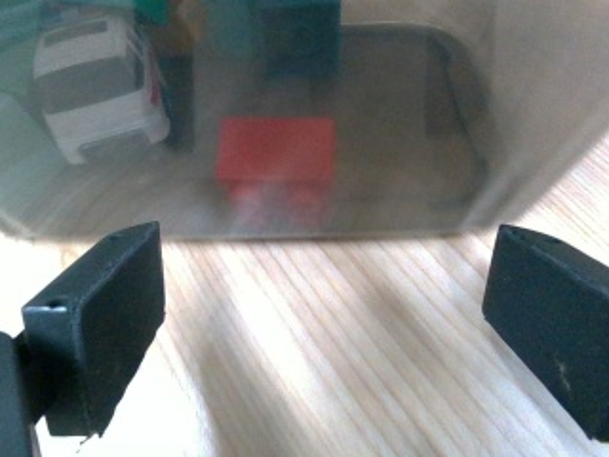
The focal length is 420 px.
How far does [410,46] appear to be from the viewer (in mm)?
70

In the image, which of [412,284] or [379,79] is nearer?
[379,79]

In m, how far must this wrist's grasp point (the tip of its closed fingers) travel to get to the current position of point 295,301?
0.016

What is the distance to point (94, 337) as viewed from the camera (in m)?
0.063

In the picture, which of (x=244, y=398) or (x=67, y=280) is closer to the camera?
(x=67, y=280)

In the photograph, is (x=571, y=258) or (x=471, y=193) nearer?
(x=571, y=258)

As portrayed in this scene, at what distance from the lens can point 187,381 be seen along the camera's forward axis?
10.5 cm

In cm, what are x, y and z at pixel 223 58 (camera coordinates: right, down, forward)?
(-1.4, -3.0, 7.1)

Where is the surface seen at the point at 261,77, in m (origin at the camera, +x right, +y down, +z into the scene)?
(-0.008, -0.028, 0.075)

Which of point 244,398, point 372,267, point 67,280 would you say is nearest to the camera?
point 67,280

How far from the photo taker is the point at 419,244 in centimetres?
12.9

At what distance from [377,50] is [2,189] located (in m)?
0.100

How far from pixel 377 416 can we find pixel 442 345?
0.026 metres

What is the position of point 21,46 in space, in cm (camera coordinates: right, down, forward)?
(-4.8, -3.1, 6.7)

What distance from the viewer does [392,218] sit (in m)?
0.122

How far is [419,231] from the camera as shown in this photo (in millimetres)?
131

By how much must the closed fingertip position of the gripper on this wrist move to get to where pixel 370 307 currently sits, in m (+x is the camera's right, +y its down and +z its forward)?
(0.016, 0.016, 0.006)

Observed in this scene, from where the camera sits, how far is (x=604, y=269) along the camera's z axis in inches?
2.88

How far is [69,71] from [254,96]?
0.111 feet

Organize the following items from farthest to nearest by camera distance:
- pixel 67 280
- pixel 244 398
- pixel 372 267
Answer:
pixel 372 267 > pixel 244 398 > pixel 67 280

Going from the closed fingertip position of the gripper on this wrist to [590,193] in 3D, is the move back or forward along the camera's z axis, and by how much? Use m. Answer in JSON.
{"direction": "forward", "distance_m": 0.035}

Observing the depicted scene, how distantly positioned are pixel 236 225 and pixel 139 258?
0.046 metres

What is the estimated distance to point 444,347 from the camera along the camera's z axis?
0.114 meters

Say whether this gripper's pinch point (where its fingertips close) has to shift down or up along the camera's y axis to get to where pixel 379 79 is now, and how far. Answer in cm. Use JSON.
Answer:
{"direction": "up", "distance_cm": 3.4}

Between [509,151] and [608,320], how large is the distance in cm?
4.5

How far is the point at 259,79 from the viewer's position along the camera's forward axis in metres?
0.076

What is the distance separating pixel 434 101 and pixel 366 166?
2.3 cm
